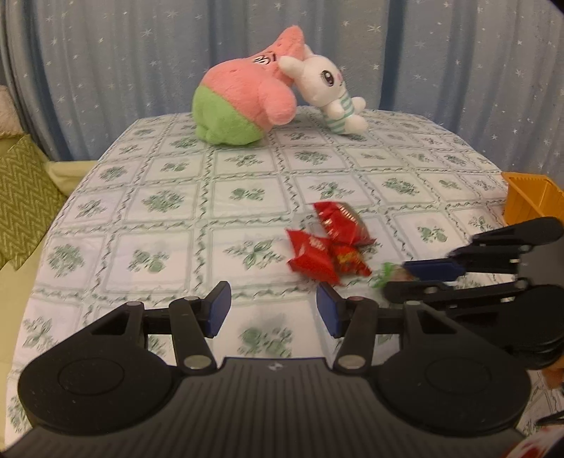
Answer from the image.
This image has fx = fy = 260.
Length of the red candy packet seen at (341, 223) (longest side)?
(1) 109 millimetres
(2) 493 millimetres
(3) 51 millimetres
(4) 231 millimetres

3

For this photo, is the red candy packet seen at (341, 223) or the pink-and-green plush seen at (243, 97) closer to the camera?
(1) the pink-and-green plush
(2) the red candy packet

2

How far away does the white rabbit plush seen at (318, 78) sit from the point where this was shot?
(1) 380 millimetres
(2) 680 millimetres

1

